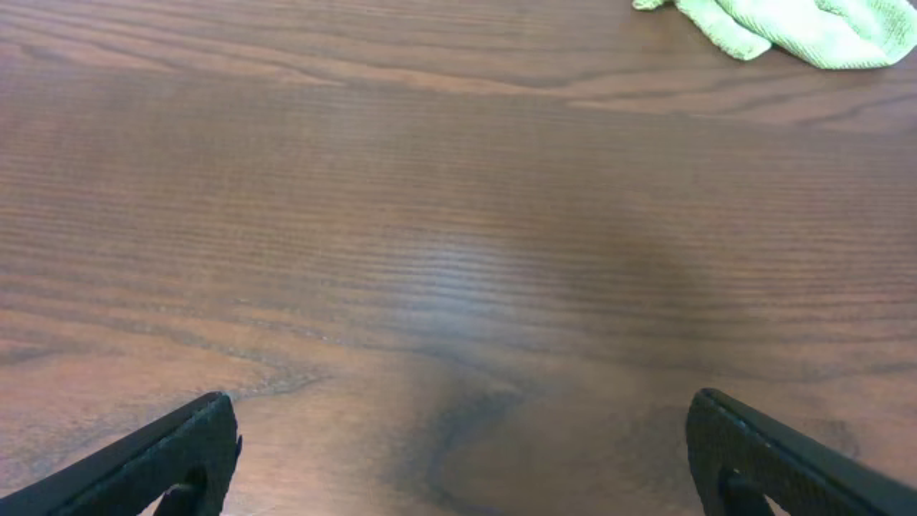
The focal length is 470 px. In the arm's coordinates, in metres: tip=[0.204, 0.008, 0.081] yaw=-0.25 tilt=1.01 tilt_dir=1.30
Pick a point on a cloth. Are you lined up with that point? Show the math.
Cloth: at (841, 35)
Going straight down, the gripper lands at: (445, 486)
Offset right in the picture ≈ 0.255 m
Offset up in the picture ≈ 0.269 m
Picture right, in the arm's axes = (cos(yaw), sin(yaw)) = (cos(-0.25), sin(-0.25)) = (0.969, -0.247)
Picture up, in the arm's axes = (-sin(yaw), cos(yaw)) = (0.247, 0.969)
Move = offset right × picture right + offset up × picture up = 0.255 × (0.969, -0.247) + 0.269 × (0.247, 0.969) = (0.314, 0.198) m
Goal = tip + move = (0.204, 0.008) + (0.314, 0.198) = (0.518, 0.206) m
Length of the move = √(0.314² + 0.198²) = 0.371 m
Lined up (within 0.02 m)? 0.371 ≥ 0.02, so no
